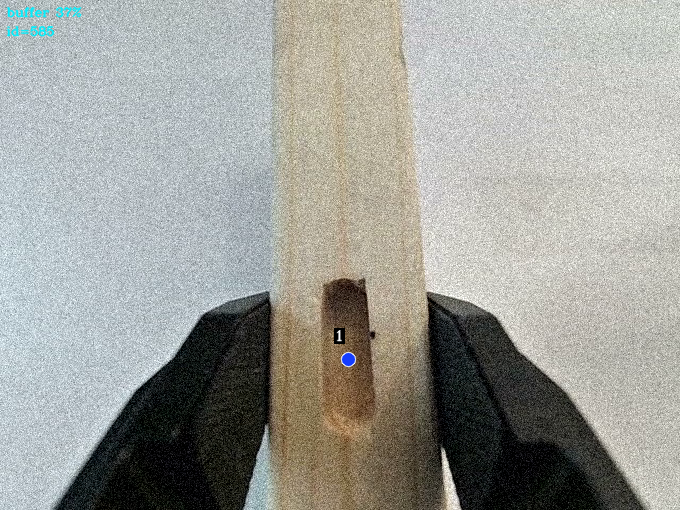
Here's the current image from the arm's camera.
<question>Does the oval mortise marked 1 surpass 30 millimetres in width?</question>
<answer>no</answer>
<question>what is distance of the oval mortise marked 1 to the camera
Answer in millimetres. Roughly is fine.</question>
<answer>about 80 millimetres</answer>
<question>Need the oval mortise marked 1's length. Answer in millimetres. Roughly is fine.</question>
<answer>about 38 millimetres</answer>
